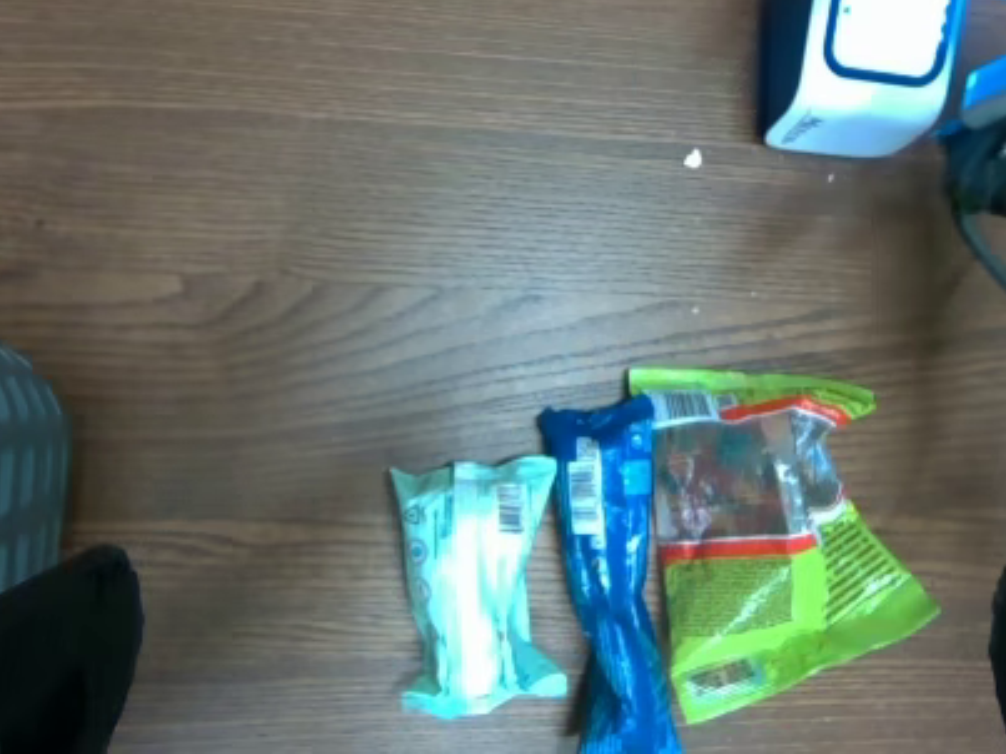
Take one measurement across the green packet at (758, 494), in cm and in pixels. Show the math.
True size: about 16.3 cm
Edges: (722, 372), (813, 673)
Size in the image = sqrt((813 - 722)^2 + (673 - 372)^2) = 314 px
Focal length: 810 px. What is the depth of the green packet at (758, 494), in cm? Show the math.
Distance = focal length * true size / size in the image = 810 * 16.3 / 314 = 42.0 cm
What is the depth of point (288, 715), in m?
0.405
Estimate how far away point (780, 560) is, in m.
0.415
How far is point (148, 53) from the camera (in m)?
0.423
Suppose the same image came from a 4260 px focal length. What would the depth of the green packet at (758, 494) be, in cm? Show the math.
Distance = focal length * true size / size in the image = 4260 * 16.3 / 314 = 221.1 cm
